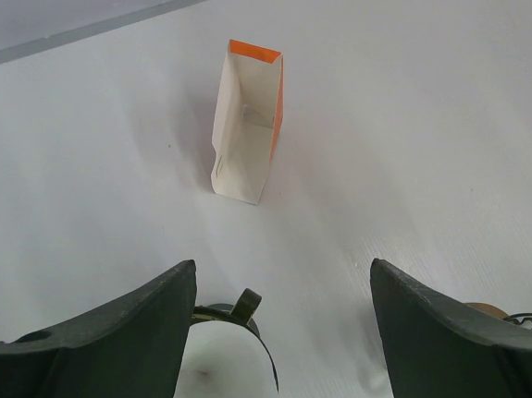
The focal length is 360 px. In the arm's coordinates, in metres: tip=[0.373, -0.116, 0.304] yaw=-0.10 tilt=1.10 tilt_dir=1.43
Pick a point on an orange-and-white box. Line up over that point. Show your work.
Orange-and-white box: pixel (248, 125)
Going straight down, the gripper lands at: (266, 290)
Gap right in the image ≈ -0.026 m
Gap up in the image ≈ 0.208 m
Image right, in the arm's axes = (cos(yaw), sin(yaw)) = (cos(-0.10), sin(-0.10)) = (0.995, -0.100)
Image up, in the arm's axes = (-sin(yaw), cos(yaw)) = (0.100, 0.995)
Move = gap right · image right + gap up · image up = -0.026 · (0.995, -0.100) + 0.208 · (0.100, 0.995) = (-0.005, 0.210) m
Target = tip + move = (0.373, -0.116) + (-0.005, 0.210) = (0.368, 0.094) m
Length of the move = √((-0.005)² + 0.210²) = 0.210 m
Lined up before moving (within 0.02 m)? 0.210 ≥ 0.02, so no
